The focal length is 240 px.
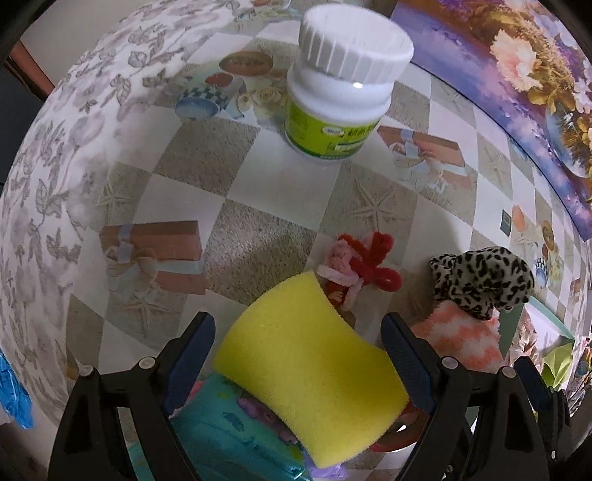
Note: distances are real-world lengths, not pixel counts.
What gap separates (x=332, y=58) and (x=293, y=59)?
153mm

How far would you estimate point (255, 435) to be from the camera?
0.071 meters

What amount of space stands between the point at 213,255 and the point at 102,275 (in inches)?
4.03

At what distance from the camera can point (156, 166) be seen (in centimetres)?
15.4

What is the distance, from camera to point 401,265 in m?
0.159

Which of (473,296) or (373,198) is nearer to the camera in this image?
(473,296)

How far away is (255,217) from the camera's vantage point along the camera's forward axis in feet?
0.508

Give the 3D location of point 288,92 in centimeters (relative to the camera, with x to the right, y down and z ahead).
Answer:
(-0.4, -8.0, 10.9)

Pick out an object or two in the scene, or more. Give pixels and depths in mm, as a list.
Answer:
- teal heart-shaped case (228, 448): 58 mm
- white pill bottle (342, 84): 85 mm
- yellow sponge (312, 367): 102 mm

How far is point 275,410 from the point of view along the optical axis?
0.303 ft

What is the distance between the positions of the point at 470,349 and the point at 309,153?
0.152 meters

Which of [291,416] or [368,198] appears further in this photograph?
[368,198]

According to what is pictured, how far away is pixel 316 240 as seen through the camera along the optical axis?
0.512 ft

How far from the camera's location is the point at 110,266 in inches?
5.53

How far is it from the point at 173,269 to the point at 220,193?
0.062 m

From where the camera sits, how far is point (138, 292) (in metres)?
0.140

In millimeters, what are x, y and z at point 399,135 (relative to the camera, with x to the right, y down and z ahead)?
(89, -92, 175)
